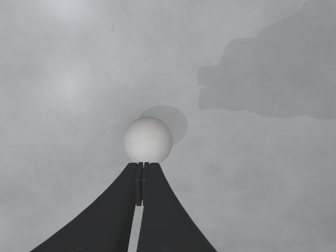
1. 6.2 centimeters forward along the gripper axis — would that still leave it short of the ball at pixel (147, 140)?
Nope
